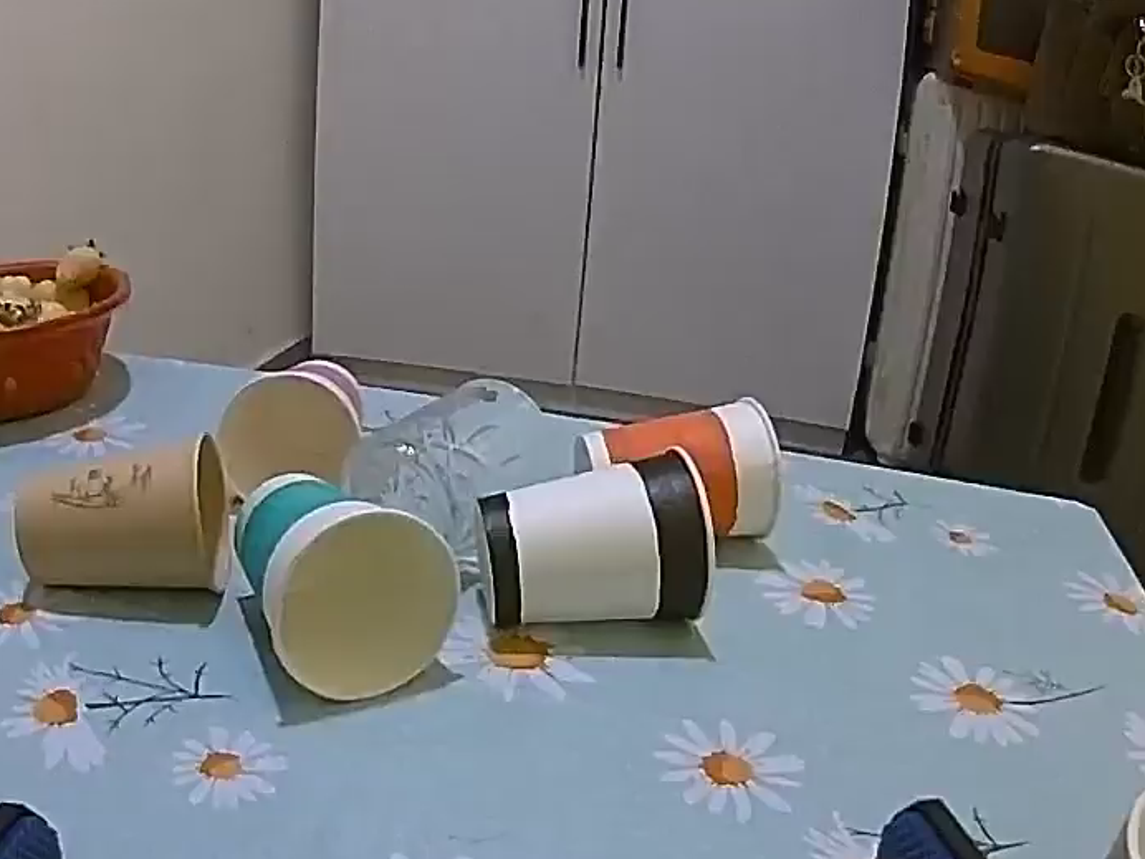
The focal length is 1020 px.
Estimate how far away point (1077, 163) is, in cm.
97.9
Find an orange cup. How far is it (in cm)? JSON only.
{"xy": [725, 442], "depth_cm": 48.0}
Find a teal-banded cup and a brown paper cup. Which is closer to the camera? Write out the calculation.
Teal-banded cup: at (349, 583), depth ≈ 36.8 cm
Brown paper cup: at (128, 517), depth ≈ 41.2 cm
Comparison: 36.8 < 41.2
Answer: teal-banded cup
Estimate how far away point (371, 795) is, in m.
0.34
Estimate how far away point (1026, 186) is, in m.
1.03
